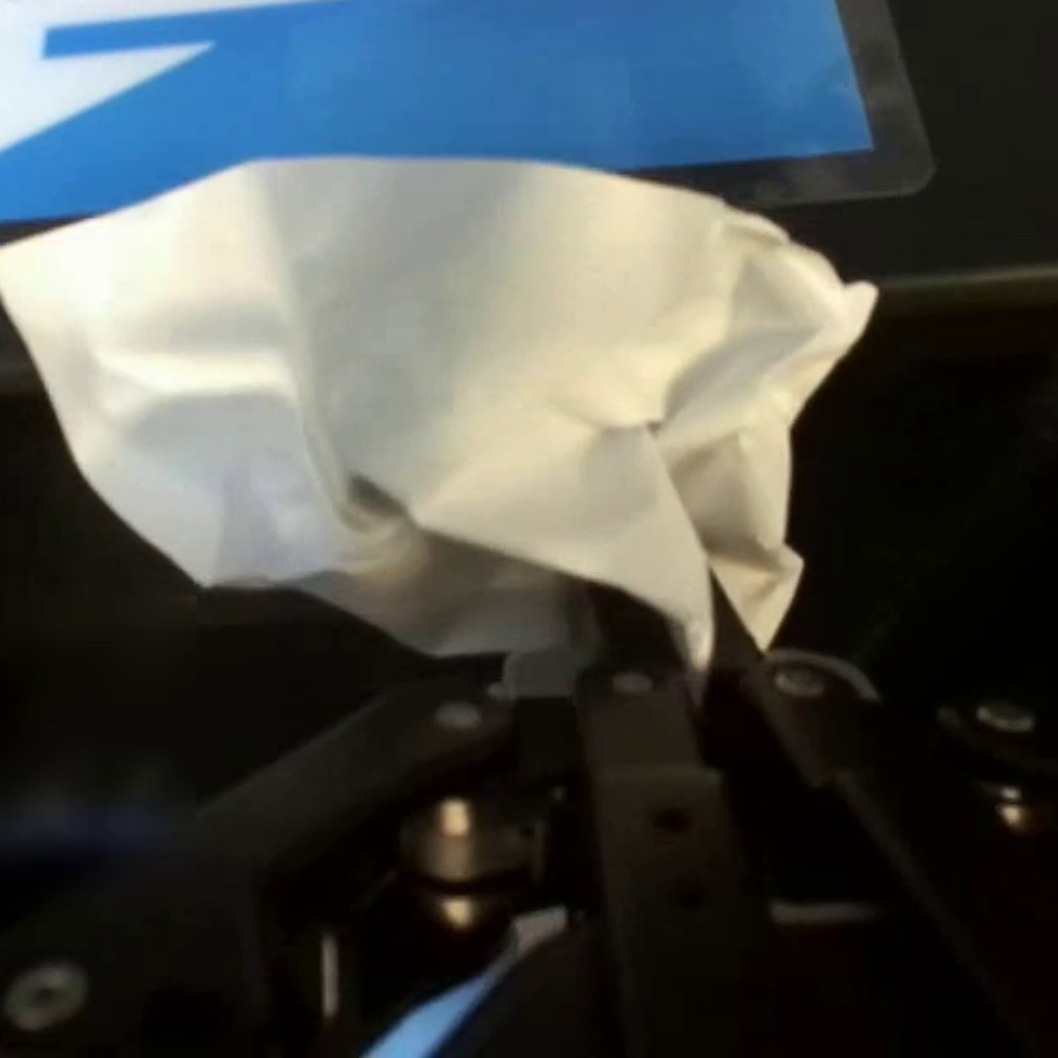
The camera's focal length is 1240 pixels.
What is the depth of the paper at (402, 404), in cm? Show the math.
Actual span ~ 9.2 cm
Opposite edges: (47, 388), (791, 422)
Span in pixels = sqrt((791 - 47)**2 + (422 - 388)**2) = 745 px
Depth = focal length * actual span / span in pixels = 1240 * 9.2 / 745 = 15.3 cm
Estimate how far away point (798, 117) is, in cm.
17.0
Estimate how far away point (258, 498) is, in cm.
15.5
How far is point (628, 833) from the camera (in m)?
0.093
